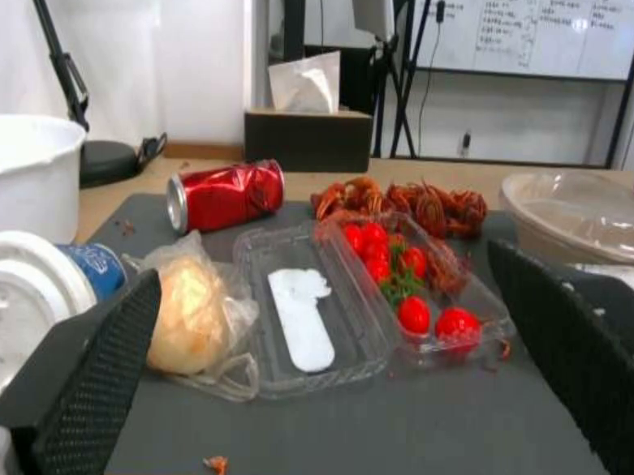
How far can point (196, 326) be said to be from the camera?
27.0cm

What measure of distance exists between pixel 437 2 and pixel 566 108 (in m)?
1.224

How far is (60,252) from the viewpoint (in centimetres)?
23.3

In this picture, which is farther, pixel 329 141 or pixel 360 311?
pixel 329 141

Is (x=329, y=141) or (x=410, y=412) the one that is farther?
(x=329, y=141)

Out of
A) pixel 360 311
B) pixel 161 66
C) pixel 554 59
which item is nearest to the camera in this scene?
pixel 360 311

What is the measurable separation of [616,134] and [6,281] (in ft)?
11.812

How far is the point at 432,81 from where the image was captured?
8.959ft

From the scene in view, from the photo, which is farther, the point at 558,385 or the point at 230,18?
the point at 230,18

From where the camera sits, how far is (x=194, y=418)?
25.4cm

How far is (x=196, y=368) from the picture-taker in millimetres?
273

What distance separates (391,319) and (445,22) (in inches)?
96.96

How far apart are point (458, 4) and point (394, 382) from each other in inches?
99.07

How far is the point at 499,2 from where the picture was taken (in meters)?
2.438

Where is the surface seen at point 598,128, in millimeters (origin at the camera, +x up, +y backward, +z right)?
(595, -3005, 2033)

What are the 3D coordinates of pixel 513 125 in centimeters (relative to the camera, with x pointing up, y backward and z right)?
(60.0, -291.3, 138.7)

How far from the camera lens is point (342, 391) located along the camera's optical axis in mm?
286

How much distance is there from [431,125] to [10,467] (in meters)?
2.966

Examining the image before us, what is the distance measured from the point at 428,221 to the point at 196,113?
0.457m

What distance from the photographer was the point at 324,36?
2.390 metres

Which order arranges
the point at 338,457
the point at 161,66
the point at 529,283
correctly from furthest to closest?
the point at 161,66
the point at 338,457
the point at 529,283

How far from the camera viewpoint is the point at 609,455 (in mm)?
83

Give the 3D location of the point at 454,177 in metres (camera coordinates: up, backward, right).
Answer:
(0.081, -0.740, 0.247)
